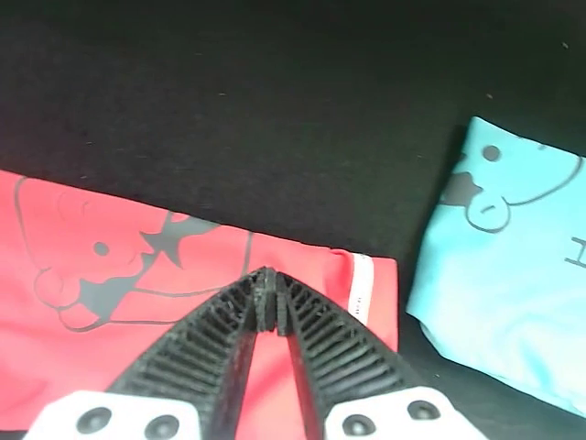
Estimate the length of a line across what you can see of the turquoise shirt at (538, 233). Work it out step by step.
True size: about 14.6 cm
Edge pixels: (486, 373), (569, 153)
Size in pixels = sqrt((569 - 486)^2 + (373 - 153)^2) = 235 px
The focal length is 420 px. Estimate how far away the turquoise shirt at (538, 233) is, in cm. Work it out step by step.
Distance from the camera = focal length * true size / size in pixels = 420 * 14.6 / 235 = 26.1 cm
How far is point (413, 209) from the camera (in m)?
0.271
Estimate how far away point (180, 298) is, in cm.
24.4
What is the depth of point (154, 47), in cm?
26.9
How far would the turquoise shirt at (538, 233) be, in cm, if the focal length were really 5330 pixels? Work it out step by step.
Distance from the camera = focal length * true size / size in pixels = 5330 * 14.6 / 235 = 331.1 cm
